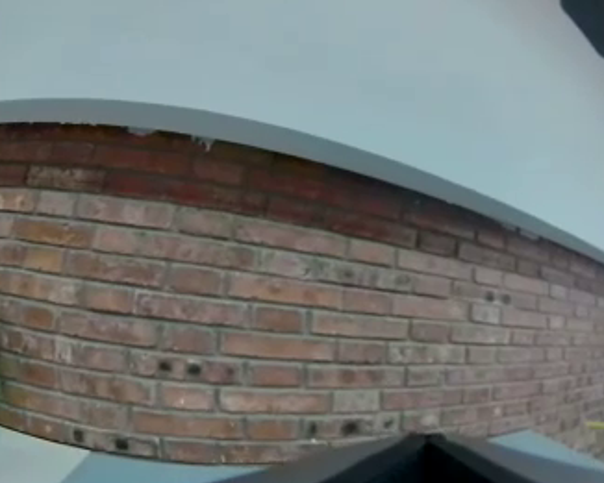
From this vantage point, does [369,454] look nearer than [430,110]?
Yes

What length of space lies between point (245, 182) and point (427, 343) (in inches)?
21.80

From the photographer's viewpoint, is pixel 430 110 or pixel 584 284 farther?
pixel 584 284

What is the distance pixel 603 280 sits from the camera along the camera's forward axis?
72.6 centimetres

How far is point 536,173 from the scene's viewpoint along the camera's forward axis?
584mm

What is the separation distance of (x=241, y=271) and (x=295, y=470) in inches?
21.31

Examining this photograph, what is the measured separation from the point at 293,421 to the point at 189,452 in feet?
0.759

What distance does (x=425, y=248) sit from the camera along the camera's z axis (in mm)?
653

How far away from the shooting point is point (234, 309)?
0.583 metres

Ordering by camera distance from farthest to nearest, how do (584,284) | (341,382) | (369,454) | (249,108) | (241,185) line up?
1. (584,284)
2. (241,185)
3. (341,382)
4. (249,108)
5. (369,454)

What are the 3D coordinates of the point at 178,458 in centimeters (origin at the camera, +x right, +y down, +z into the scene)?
(-29.5, 41.7, 50.6)

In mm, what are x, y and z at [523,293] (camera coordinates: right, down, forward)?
(658, 136, 662)

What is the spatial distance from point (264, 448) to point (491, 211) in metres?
0.783

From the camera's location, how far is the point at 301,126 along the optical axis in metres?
0.525

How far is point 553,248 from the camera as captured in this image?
2.333ft

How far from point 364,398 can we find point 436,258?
391mm

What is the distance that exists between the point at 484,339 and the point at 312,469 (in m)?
0.755

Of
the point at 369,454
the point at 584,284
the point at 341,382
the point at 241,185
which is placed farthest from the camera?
the point at 584,284

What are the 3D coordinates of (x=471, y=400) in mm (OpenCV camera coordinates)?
(431, 429, 576)

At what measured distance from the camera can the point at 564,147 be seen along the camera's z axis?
62.6 cm

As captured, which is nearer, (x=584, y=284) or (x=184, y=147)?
(x=184, y=147)

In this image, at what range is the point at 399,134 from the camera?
0.546m

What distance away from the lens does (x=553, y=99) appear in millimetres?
665
